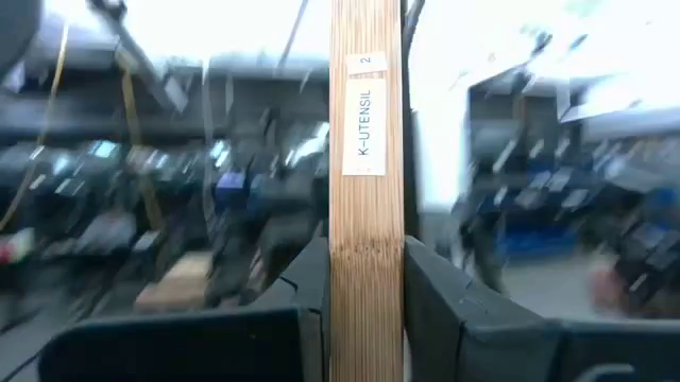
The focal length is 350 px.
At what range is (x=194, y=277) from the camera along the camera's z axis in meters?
2.186

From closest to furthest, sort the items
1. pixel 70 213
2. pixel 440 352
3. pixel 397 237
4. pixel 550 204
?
pixel 440 352 < pixel 397 237 < pixel 70 213 < pixel 550 204

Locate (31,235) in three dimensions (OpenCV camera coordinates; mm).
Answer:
(-3273, 428, 3588)

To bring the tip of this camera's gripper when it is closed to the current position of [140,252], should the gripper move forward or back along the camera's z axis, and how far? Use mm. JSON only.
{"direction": "forward", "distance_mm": 3623}

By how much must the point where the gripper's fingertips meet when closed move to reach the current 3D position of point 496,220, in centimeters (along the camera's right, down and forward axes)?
(186.4, 29.4, 405.3)

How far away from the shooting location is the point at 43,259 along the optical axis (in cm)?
359.4

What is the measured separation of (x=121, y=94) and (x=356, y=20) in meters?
4.688

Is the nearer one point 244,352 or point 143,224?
point 244,352

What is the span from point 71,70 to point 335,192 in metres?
5.004

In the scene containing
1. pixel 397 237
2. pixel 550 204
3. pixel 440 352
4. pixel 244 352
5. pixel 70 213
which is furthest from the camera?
pixel 550 204

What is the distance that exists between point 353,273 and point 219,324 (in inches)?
2.48

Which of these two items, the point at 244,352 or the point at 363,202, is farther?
the point at 363,202

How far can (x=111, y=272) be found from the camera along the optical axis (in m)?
3.700

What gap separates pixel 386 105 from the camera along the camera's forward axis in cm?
10.8

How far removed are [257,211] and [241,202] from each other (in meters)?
0.203

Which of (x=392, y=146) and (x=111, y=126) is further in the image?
(x=111, y=126)

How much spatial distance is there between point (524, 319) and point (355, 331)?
1.88 inches

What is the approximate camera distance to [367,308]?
0.093 meters

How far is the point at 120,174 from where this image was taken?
150.63 inches

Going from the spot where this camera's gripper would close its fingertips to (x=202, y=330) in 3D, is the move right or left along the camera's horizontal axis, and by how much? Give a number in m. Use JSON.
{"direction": "left", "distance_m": 0.025}

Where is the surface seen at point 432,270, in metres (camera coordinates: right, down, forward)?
(0.022, 0.018, 0.082)

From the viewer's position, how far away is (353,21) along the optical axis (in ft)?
0.379

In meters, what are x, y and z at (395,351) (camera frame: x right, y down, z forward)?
(0.015, 0.043, 0.093)

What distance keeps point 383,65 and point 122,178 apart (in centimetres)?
445.0

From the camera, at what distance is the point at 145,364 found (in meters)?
0.036

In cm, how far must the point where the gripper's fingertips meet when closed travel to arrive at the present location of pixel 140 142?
446.8

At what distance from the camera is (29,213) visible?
3.634 metres
